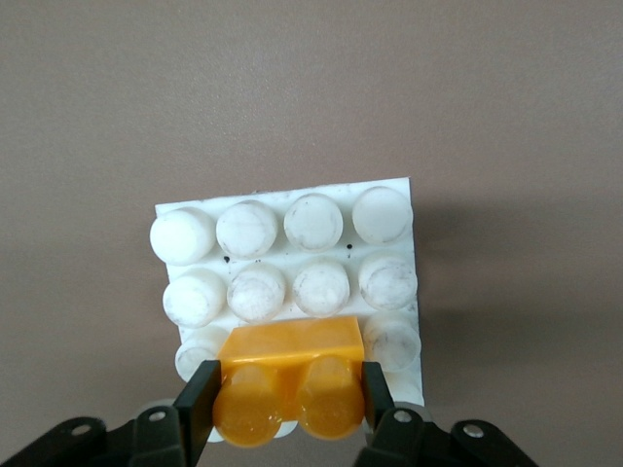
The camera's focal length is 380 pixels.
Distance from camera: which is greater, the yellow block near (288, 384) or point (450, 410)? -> Point (450, 410) is the farther one.
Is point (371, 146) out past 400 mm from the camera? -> no
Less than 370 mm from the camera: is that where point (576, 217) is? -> yes
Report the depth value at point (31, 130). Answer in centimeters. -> Maybe 18.9 cm.
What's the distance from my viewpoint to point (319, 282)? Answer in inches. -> Looks like 7.0 in.
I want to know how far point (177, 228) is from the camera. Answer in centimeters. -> 17.4 cm.
